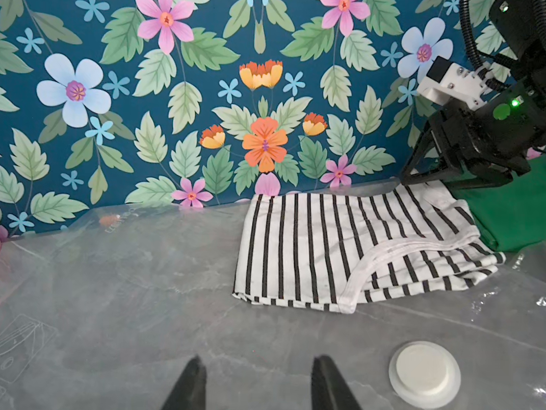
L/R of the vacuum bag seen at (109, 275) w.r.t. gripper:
left
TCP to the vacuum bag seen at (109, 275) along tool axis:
10.0 inches
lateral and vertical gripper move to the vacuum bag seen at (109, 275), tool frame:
left 7.3 inches, down 7.6 inches
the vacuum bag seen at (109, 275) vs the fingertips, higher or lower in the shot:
higher
